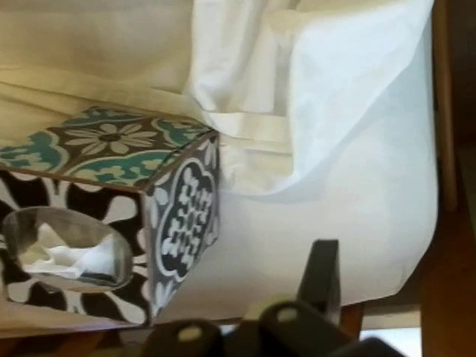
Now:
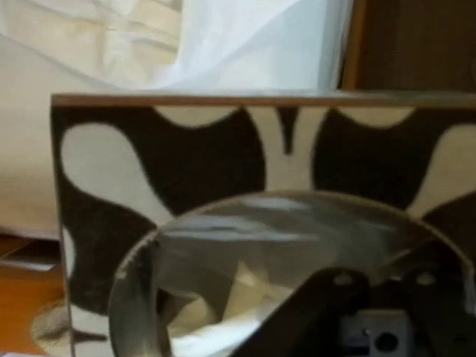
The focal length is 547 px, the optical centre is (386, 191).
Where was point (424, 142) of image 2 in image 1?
moved
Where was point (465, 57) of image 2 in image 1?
out of view
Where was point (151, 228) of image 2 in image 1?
moved
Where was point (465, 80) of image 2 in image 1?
out of view
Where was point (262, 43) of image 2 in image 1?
[371, 119]
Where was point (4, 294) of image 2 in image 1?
out of view
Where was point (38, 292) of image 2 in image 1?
out of view
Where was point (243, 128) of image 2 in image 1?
moved
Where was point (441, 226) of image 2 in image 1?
moved
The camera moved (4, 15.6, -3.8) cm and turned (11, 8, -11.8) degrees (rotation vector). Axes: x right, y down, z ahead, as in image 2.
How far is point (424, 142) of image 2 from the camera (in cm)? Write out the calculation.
Match in image 1: it moved, so can't triangulate
Depth ≈ 12.4 cm
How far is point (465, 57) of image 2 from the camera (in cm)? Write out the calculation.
Match in image 1: out of view, so can't triangulate
Depth ≈ 129.0 cm
